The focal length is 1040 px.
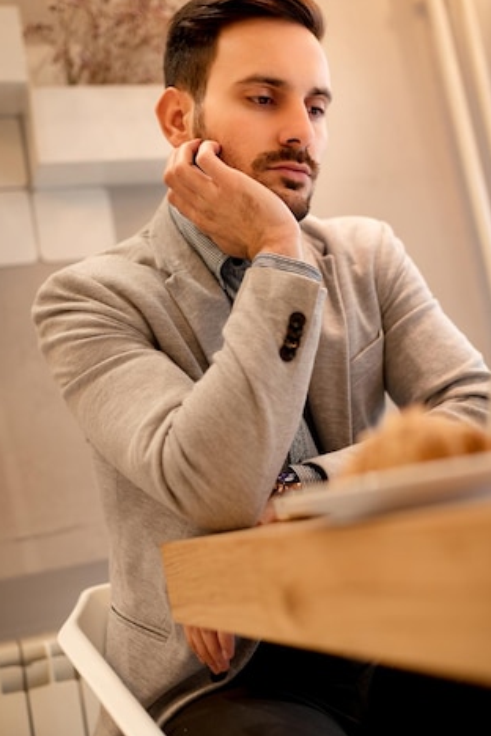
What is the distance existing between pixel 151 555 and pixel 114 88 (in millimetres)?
1226

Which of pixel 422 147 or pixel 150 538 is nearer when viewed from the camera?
pixel 150 538

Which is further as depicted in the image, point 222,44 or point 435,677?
point 222,44

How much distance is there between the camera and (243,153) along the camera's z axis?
149 centimetres

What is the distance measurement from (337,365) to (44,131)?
970 millimetres

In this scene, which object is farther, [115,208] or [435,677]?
[115,208]

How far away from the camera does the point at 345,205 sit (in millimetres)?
2514

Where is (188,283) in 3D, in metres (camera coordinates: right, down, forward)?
(-0.08, -0.11, 1.40)

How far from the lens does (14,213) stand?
2.21 m

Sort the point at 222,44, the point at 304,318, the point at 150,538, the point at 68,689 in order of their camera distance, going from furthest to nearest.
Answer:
the point at 68,689 → the point at 222,44 → the point at 150,538 → the point at 304,318

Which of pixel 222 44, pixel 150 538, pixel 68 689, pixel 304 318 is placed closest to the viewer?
pixel 304 318

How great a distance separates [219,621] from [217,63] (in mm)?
948

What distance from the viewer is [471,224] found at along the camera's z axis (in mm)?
2604

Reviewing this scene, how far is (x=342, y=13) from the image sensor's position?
2.57m

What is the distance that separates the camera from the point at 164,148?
221 cm

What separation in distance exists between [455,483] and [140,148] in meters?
1.70

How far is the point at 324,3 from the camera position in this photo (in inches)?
101

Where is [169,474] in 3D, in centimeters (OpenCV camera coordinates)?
(-8, 11, 109)

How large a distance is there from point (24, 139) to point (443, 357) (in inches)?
45.1

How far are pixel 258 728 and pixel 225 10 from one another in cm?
101

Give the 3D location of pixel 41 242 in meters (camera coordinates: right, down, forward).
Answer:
(-0.43, -0.26, 2.22)

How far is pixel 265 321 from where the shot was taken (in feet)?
3.56

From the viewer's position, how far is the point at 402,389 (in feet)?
5.08
